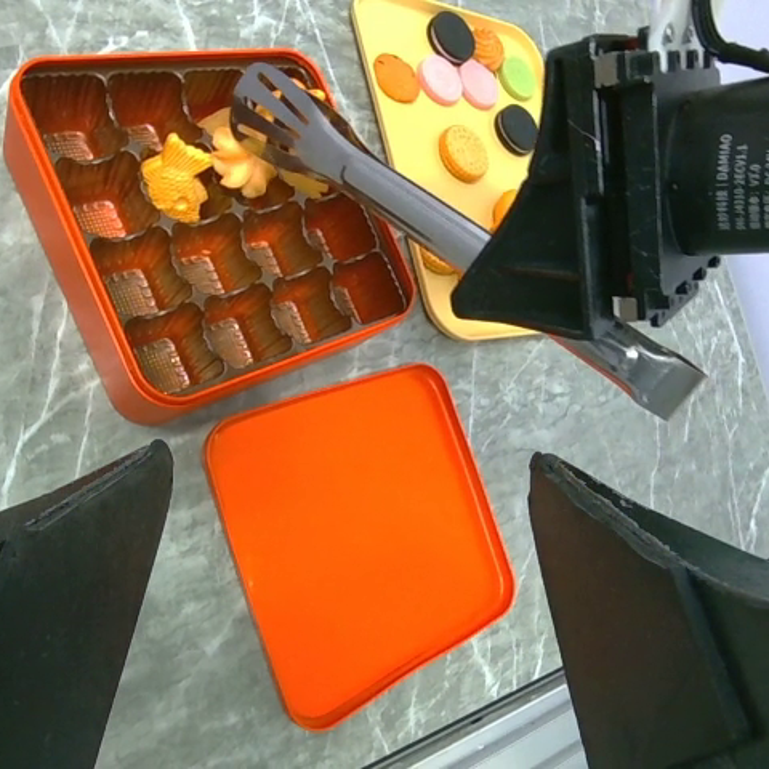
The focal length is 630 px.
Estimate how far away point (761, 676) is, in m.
0.060
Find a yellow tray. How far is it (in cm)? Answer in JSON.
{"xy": [386, 24], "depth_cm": 52.0}
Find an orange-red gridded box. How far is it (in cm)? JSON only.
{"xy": [135, 396], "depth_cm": 30.6}
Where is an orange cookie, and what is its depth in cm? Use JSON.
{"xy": [394, 76], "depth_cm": 50.6}
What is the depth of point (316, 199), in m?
0.400
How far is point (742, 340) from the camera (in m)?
0.727
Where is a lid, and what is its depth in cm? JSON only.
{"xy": [362, 532], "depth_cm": 39.9}
